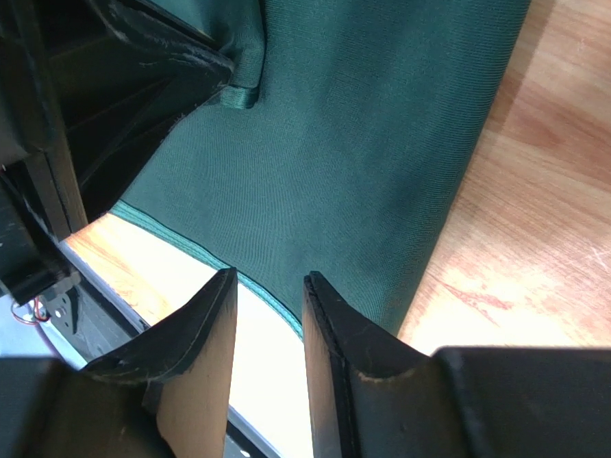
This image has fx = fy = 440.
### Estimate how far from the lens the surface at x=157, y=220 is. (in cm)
Approximately 25.7 cm

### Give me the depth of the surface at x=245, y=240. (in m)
Approximately 0.220 m

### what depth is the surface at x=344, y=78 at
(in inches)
Approximately 6.0 in

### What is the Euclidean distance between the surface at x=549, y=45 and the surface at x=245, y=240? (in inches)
Approximately 5.8 in

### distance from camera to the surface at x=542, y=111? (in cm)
Approximately 12.7 cm

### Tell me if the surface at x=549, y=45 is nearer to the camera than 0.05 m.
No

